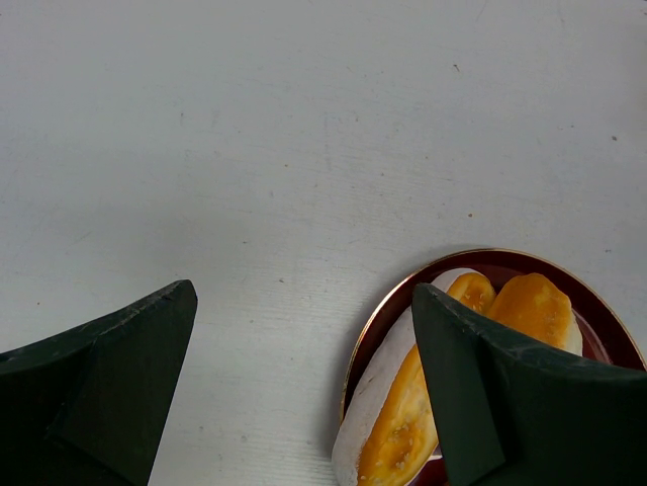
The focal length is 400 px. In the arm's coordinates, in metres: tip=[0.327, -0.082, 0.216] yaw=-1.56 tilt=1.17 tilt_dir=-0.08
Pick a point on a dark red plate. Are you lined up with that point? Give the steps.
Dark red plate: at (608, 339)
Going straight down, the gripper lands at: (262, 329)
Error right in the image ≈ 0.333 m
Error up in the image ≈ -0.007 m
Image right, in the arm's axes = (cos(yaw), sin(yaw)) = (cos(-1.56), sin(-1.56)) = (0.011, -1.000)
Image up, in the arm's axes = (-sin(yaw), cos(yaw)) = (1.000, 0.011)
Move = error right × image right + error up × image up = 0.333 × (0.011, -1.000) + (-0.007) × (1.000, 0.011) = (-0.003, -0.333) m
New position = tip + move = (0.327, -0.082) + (-0.003, -0.333) = (0.324, -0.415) m
Distance to move = √((-0.003)² + (-0.333)²) = 0.333 m
Lined up (within 0.02 m)? 0.333 ≥ 0.02, so no
